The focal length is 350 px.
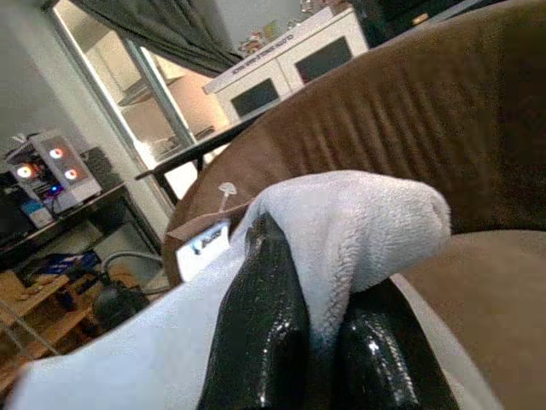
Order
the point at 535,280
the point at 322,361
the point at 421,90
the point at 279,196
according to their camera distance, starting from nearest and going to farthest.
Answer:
the point at 322,361, the point at 279,196, the point at 535,280, the point at 421,90

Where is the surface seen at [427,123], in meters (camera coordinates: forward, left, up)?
(0.564, -0.253, 0.128)

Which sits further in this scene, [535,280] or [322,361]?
[535,280]

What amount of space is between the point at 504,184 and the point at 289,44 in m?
1.103

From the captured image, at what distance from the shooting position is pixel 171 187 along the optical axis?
3.776 feet

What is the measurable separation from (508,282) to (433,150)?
9.02 inches

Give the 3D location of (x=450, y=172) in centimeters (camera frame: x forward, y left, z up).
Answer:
(55.4, -28.6, 4.5)

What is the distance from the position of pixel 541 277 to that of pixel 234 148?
54.9 cm

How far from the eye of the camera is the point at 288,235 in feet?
0.239

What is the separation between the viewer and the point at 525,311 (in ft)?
1.258

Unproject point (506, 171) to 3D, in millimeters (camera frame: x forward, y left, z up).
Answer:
(501, -340, 44)

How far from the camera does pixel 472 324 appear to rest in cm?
39.4

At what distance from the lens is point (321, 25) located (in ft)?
4.331

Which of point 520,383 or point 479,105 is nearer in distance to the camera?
point 520,383

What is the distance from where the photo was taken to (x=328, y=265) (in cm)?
6.0

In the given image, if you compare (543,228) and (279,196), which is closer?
(279,196)

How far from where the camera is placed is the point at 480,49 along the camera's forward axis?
50.9 cm

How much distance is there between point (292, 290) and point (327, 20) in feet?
4.743

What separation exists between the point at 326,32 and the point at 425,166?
3.136 ft

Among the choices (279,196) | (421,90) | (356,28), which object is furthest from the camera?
(356,28)

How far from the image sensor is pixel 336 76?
0.682 meters

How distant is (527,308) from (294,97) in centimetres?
54.2

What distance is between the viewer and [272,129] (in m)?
0.718
